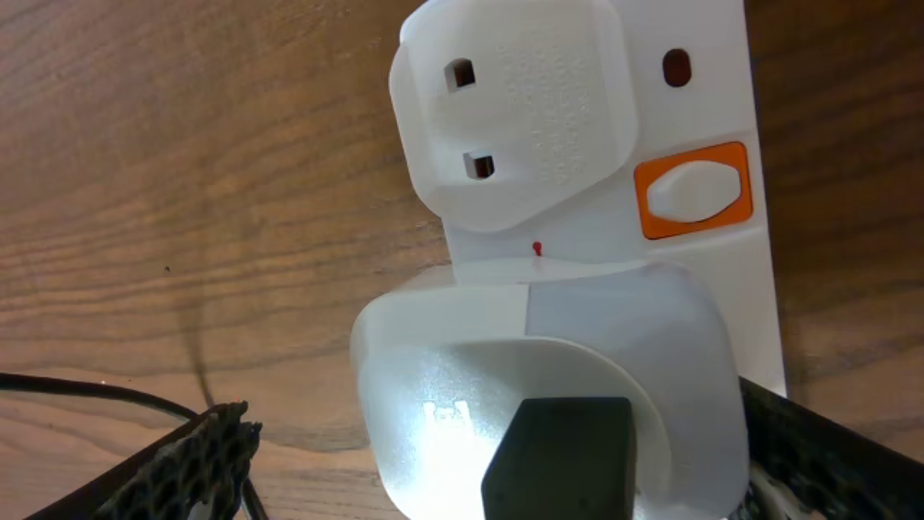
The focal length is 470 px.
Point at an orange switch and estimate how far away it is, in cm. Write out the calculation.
Position in the image: (726, 153)
Opposite edges: (638, 202), (749, 180)
Size in the image = √((749 − 638)² + (202 − 180)²) = 113 px
Real size ≈ 2.1 cm
Distance = focal length × real size / size in the image = 470 × 2.1 / 113 = 8.7 cm
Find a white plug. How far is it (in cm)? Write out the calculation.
Position in the image: (511, 78)
Opposite edges: (401, 128), (631, 84)
Size in the image = √((631 − 401)² + (128 − 84)²) = 234 px
Real size ≈ 4.6 cm
Distance = focal length × real size / size in the image = 470 × 4.6 / 234 = 9.2 cm
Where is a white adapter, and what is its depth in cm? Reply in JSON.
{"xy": [575, 100], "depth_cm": 8.7}
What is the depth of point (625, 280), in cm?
7.5
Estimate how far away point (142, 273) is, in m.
0.188
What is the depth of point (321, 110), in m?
0.141
